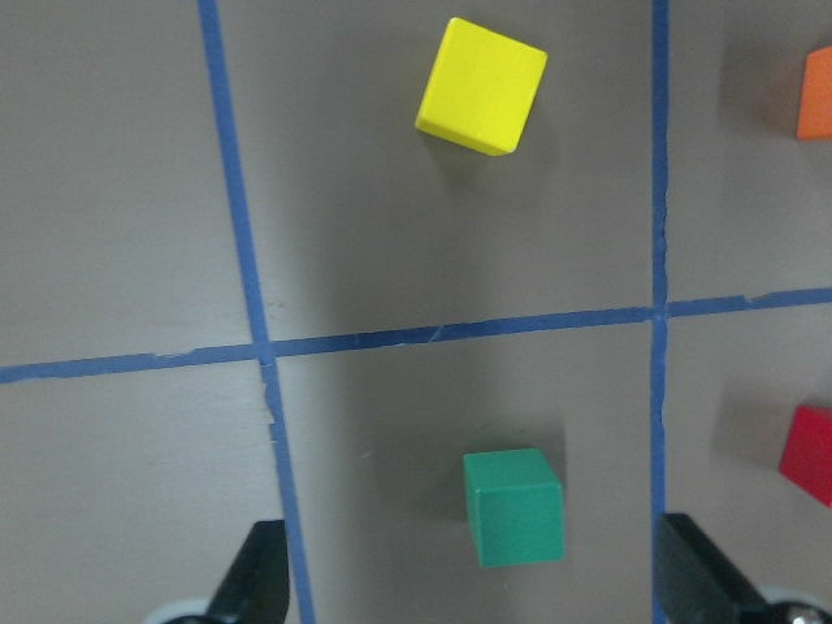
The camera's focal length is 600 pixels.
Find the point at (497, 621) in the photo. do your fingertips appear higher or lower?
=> Higher.
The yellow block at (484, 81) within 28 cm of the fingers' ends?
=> Yes.
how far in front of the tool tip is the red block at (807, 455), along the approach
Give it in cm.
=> Around 22.0 cm.
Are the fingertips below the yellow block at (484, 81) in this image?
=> Yes.
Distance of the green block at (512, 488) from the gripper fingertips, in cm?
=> Around 18.6 cm.
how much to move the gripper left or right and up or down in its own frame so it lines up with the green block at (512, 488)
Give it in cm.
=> Right: 3.8 cm / down: 6.0 cm.
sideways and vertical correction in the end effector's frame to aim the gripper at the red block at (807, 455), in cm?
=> Right: 23.4 cm / down: 5.8 cm.
